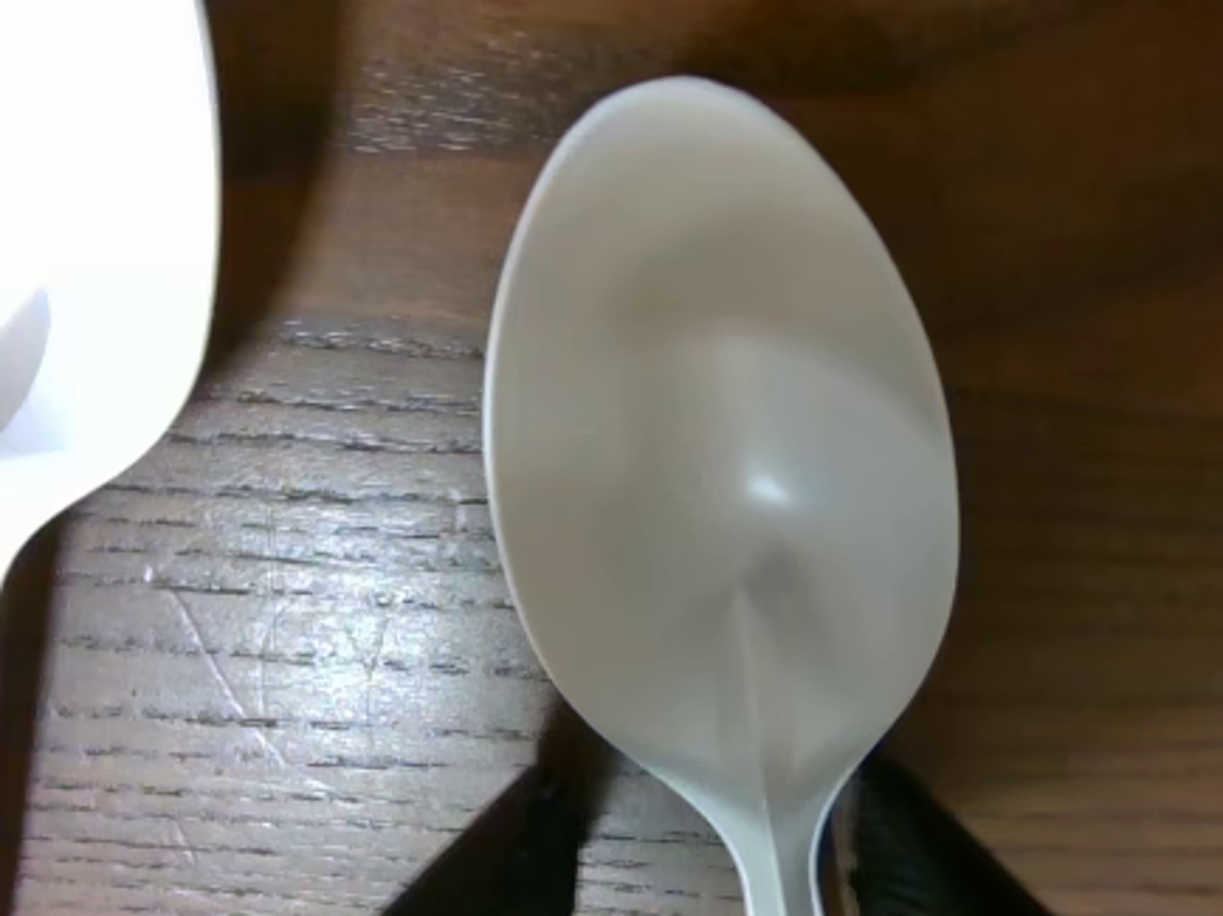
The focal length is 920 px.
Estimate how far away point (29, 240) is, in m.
0.075
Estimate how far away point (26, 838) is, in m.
0.099
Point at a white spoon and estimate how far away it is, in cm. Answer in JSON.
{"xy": [722, 477], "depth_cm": 8.2}
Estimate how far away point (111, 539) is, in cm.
8.7
